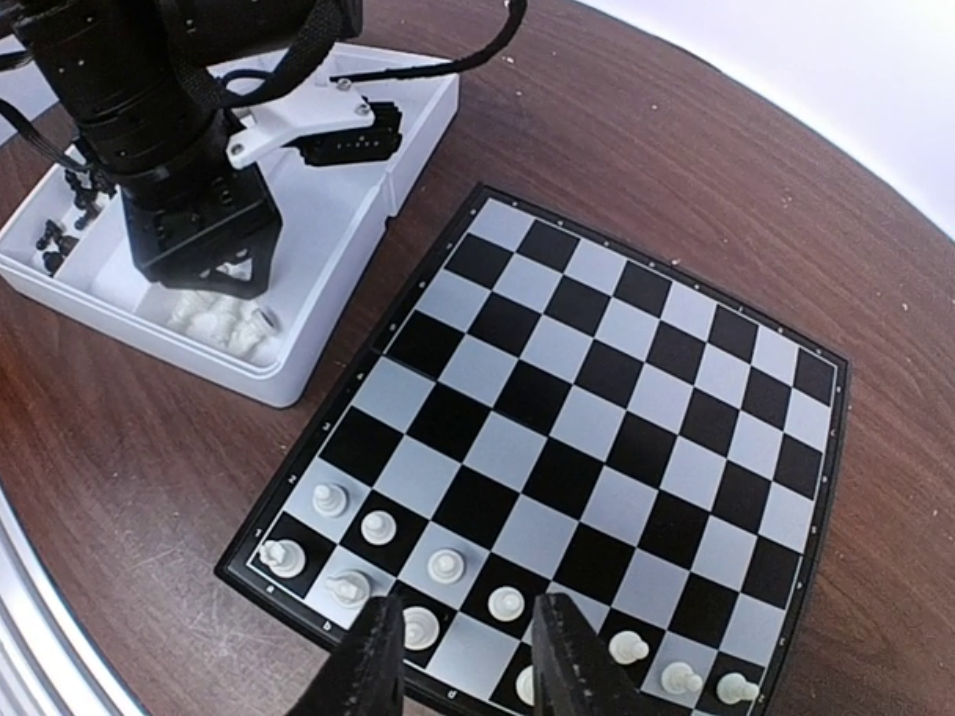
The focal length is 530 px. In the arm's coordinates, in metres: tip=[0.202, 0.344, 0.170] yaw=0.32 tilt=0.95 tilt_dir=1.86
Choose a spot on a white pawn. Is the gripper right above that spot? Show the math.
White pawn: pixel (737, 688)
Where the gripper would land: (458, 621)
Error right in the picture ≈ 0.131 m
Error up in the picture ≈ -0.049 m
Picture right, in the arm's axes = (cos(yaw), sin(yaw)) = (cos(0.32), sin(0.32)) = (0.949, 0.315)
Picture up, in the arm's axes = (-sin(yaw), cos(yaw)) = (-0.315, 0.949)
Move = error right × picture right + error up × picture up = 0.131 × (0.949, 0.315) + (-0.049) × (-0.315, 0.949) = (0.140, -0.005) m
Target = tip + move = (0.202, 0.344) + (0.140, -0.005) = (0.342, 0.339) m
Length of the move = √(0.140² + (-0.005)²) = 0.140 m
Lined up (within 0.02 m)? 0.140 ≥ 0.02, so no
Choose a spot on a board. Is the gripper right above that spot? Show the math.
Board: pixel (566, 413)
Where the gripper would land: (458, 621)
Error right in the picture ≈ 0.055 m
Error up in the picture ≈ 0.101 m
Picture right, in the arm's axes = (cos(yaw), sin(yaw)) = (cos(0.32), sin(0.32)) = (0.949, 0.315)
Picture up, in the arm's axes = (-sin(yaw), cos(yaw)) = (-0.315, 0.949)
Move = error right × picture right + error up × picture up = 0.055 × (0.949, 0.315) + 0.101 × (-0.315, 0.949) = (0.020, 0.113) m
Target = tip + move = (0.202, 0.344) + (0.020, 0.113) = (0.222, 0.457) m
Length of the move = √(0.020² + 0.113²) = 0.115 m
Lined up (within 0.02 m)? 0.115 ≥ 0.02, so no
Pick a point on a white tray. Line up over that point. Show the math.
White tray: pixel (338, 206)
Where the gripper would land: (458, 621)
Error right in the picture ≈ -0.078 m
Error up in the picture ≈ 0.250 m
Picture right, in the arm's axes = (cos(yaw), sin(yaw)) = (cos(0.32), sin(0.32)) = (0.949, 0.315)
Picture up, in the arm's axes = (-sin(yaw), cos(yaw)) = (-0.315, 0.949)
Move = error right × picture right + error up × picture up = -0.078 × (0.949, 0.315) + 0.250 × (-0.315, 0.949) = (-0.153, 0.213) m
Target = tip + move = (0.202, 0.344) + (-0.153, 0.213) = (0.049, 0.557) m
Length of the move = √((-0.153)² + 0.213²) = 0.262 m
Lined up already (within 0.02 m)? 0.262 ≥ 0.02, so no
